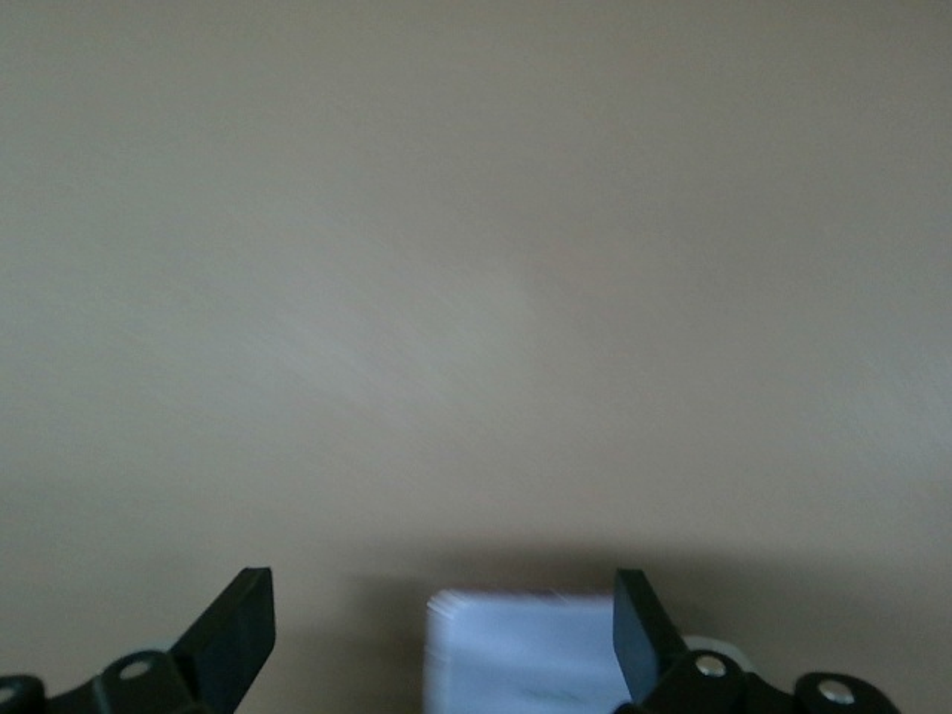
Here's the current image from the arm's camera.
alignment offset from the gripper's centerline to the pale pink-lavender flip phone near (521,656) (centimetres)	right: 2.3; down: 3.4
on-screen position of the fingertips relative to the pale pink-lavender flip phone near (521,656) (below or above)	above
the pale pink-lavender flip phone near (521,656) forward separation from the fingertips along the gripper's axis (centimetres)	1.8
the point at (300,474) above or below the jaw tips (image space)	above
